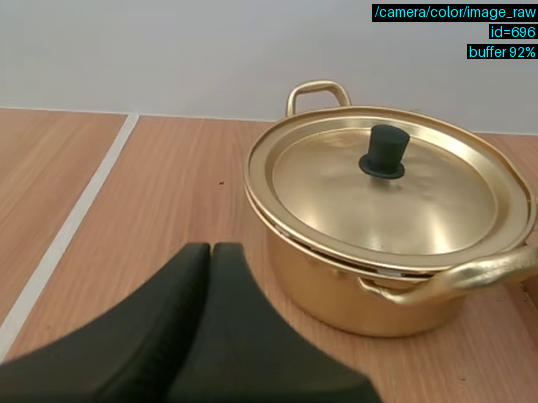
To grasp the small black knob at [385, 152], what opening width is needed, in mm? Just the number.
21
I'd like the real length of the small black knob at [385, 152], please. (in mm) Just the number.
32
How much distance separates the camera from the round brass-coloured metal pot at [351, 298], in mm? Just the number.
244
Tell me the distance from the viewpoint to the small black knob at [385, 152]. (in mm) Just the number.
268
